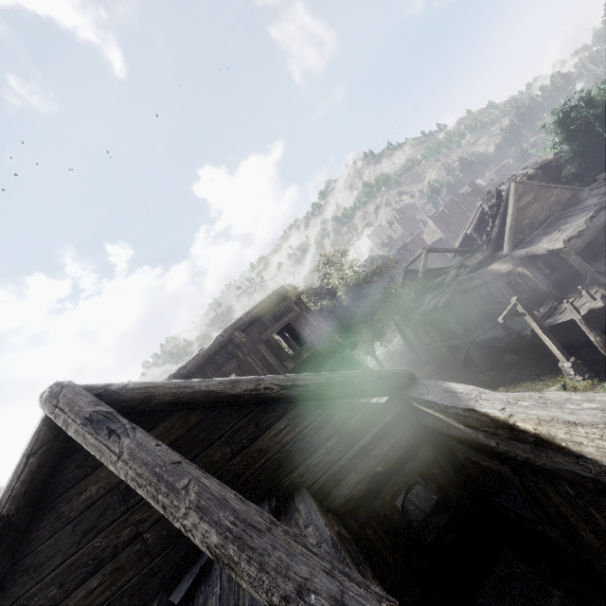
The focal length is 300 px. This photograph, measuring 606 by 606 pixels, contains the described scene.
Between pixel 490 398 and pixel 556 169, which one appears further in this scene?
pixel 556 169

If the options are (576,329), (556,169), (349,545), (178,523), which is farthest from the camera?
(556,169)

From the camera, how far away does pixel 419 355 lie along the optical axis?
29.1 metres

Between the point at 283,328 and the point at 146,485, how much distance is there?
11440 millimetres

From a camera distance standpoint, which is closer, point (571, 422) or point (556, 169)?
point (571, 422)

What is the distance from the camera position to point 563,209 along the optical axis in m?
18.4

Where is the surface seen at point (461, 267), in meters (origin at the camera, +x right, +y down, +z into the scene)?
(14.41, -3.23, 27.53)

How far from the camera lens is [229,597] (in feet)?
9.82

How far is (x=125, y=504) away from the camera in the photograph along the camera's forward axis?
4109 millimetres

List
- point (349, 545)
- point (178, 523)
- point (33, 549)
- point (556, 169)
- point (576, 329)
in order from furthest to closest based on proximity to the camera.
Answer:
point (556, 169)
point (576, 329)
point (33, 549)
point (349, 545)
point (178, 523)

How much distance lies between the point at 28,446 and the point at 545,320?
19.1 meters

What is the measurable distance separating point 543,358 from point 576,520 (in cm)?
1703

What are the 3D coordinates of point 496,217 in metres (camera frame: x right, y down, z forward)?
(12.52, -5.54, 19.59)

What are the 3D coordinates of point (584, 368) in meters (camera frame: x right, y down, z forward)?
(12.35, 2.89, 13.29)

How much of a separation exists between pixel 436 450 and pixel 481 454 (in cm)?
111

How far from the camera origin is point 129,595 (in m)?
3.90

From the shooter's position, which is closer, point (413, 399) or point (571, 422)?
point (571, 422)

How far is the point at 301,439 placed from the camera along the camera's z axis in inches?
183

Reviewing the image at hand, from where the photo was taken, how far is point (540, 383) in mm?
15227

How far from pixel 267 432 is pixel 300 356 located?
5.11 meters

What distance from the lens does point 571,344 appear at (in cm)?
1644

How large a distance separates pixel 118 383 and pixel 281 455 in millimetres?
2597

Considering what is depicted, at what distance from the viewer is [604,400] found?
2.45 metres
